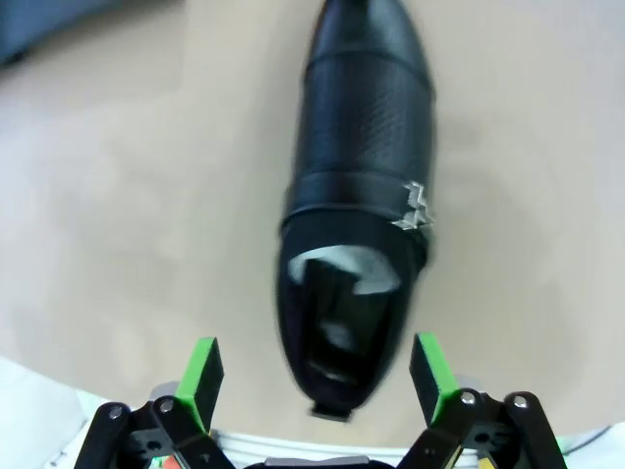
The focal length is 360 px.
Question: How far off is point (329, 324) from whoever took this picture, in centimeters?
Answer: 17.0 cm

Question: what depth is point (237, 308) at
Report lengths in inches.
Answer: 11.3 in

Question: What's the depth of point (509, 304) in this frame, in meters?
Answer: 0.246 m

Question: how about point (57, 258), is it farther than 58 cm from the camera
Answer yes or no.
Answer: No

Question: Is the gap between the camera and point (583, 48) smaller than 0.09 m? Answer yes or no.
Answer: No

